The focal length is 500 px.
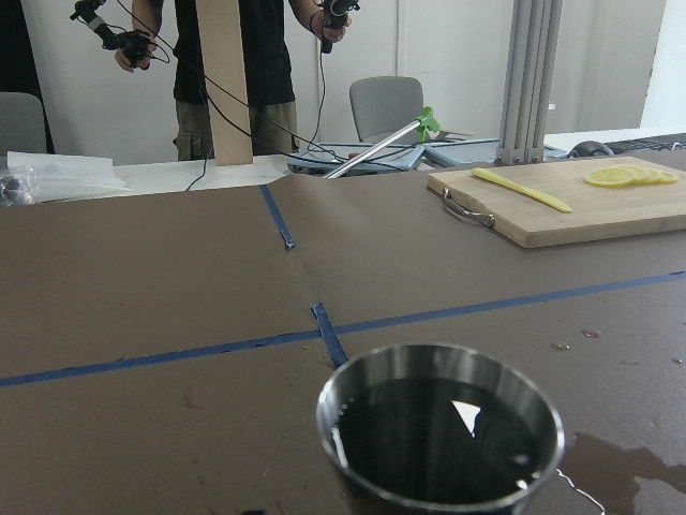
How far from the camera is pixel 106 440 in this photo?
257 mm

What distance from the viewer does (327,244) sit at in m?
0.495

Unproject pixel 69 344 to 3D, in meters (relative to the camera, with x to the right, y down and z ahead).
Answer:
(-0.187, 0.058, 0.339)

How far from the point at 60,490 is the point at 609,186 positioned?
0.607 m

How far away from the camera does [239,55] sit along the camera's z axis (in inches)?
46.48

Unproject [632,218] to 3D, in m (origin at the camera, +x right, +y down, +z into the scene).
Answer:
(0.288, -0.042, 0.496)

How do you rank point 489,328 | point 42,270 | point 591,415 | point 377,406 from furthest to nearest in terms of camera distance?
1. point 42,270
2. point 489,328
3. point 591,415
4. point 377,406

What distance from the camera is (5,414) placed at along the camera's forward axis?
0.903 ft

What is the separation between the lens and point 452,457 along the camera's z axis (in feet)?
0.384

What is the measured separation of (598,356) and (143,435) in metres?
0.272

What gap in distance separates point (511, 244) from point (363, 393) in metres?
0.404

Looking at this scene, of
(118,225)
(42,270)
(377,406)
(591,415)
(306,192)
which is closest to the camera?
(377,406)

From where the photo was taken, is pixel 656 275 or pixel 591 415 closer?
pixel 591 415

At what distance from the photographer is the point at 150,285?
0.418 m

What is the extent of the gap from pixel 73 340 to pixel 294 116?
4.623ft

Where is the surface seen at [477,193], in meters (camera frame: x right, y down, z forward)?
(0.156, -0.078, 0.583)

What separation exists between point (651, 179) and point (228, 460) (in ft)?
1.944

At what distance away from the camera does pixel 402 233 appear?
519 millimetres

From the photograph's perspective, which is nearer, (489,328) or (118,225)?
(489,328)

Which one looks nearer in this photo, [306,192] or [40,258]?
[40,258]

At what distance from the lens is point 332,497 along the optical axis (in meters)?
0.222

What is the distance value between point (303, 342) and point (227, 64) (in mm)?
1023

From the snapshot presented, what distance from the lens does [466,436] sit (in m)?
0.116
